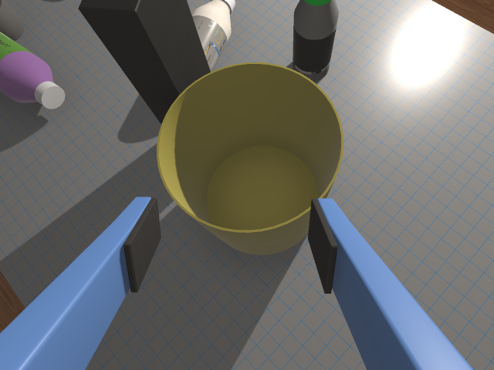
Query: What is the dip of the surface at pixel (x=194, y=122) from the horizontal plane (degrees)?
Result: 89
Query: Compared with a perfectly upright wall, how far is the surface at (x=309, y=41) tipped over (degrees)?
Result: 0
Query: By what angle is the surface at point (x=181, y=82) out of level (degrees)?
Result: 90
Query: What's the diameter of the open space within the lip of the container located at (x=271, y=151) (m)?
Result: 0.129
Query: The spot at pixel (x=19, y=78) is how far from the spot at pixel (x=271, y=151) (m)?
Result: 0.308
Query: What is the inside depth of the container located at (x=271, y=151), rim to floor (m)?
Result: 0.139
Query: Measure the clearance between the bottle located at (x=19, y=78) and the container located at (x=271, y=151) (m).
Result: 0.213
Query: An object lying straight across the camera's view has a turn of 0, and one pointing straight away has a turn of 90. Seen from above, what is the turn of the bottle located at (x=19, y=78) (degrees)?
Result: 36
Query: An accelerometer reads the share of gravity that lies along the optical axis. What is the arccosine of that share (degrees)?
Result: 20
